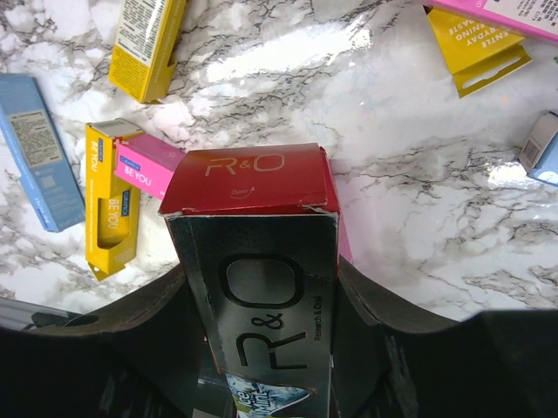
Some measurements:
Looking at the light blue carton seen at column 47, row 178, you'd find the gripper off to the right in this shot.
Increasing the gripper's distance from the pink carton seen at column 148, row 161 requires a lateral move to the right.
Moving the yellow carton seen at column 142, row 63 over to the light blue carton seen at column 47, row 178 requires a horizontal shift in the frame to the left.
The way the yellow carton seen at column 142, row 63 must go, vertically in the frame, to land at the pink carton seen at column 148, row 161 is down.
